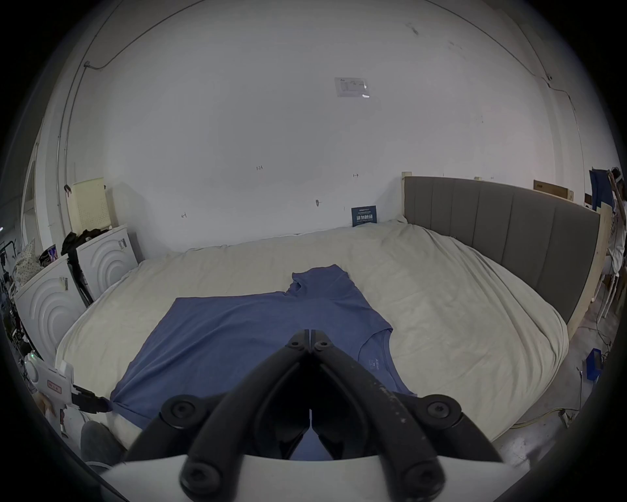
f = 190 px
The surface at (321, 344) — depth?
8.9 cm
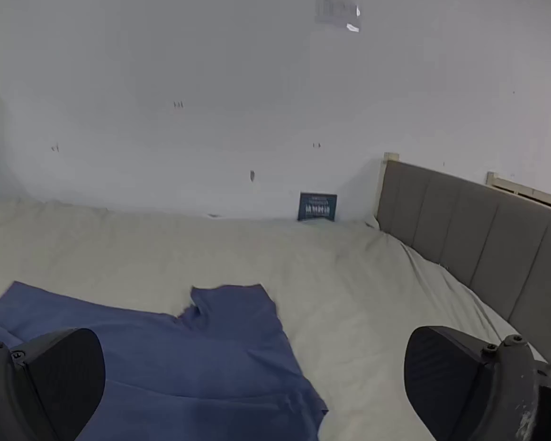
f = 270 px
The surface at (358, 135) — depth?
114.9 cm
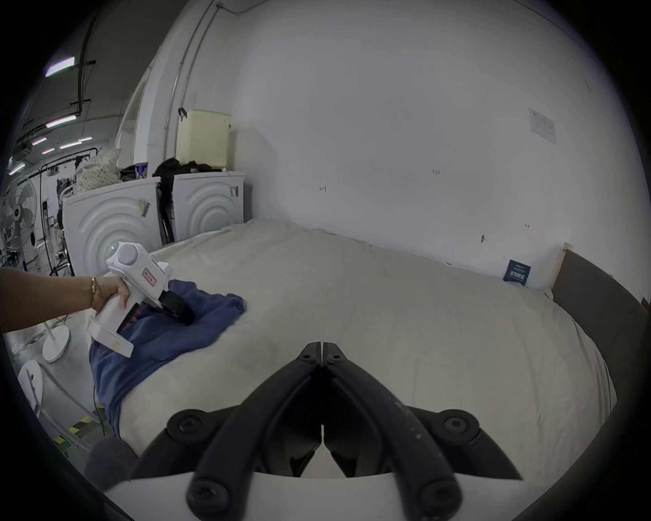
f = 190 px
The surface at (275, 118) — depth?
111.0 cm
